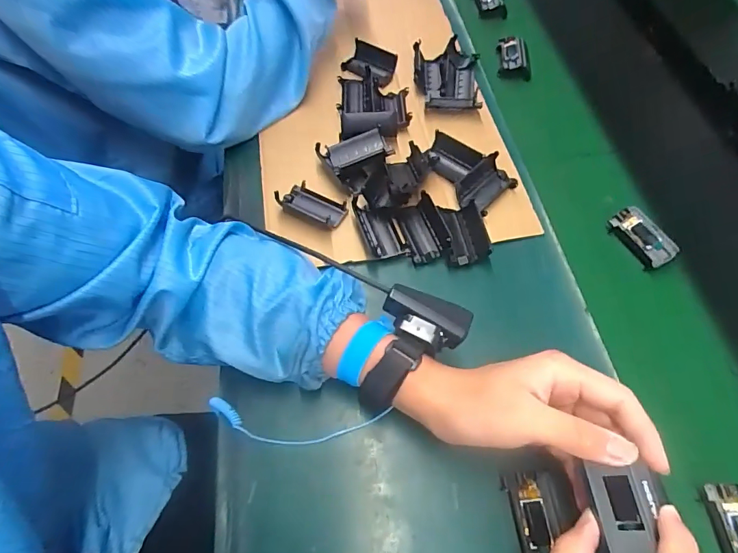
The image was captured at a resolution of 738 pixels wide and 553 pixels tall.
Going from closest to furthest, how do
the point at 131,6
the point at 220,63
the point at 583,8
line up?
the point at 131,6 → the point at 220,63 → the point at 583,8

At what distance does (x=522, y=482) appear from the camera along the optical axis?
13.20 inches

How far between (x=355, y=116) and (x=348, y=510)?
40.3 cm

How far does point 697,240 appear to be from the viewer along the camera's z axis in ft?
1.860

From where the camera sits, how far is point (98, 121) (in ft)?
1.797

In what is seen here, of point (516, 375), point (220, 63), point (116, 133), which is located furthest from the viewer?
point (116, 133)

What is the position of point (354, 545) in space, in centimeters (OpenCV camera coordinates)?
(-1.1, 20.8, 33.2)

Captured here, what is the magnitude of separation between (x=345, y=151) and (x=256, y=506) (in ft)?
1.226

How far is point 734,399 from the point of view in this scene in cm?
57.6

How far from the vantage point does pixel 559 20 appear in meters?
1.152

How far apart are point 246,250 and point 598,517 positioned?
12.84 inches

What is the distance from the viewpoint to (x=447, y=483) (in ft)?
1.141

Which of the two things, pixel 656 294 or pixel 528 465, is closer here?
pixel 528 465

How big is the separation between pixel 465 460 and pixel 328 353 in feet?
0.476

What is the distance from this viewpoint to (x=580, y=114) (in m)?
0.590

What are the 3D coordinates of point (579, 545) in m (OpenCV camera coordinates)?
(0.130, 0.166, 0.264)

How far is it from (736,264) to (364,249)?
1.582 ft

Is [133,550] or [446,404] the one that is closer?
[446,404]

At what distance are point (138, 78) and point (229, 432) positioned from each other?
1.173ft

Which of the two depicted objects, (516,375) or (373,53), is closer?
(516,375)

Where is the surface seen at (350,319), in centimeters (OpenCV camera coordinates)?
(-1.5, 3.5, 34.7)

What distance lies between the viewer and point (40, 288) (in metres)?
0.281

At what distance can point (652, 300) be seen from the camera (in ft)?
2.038
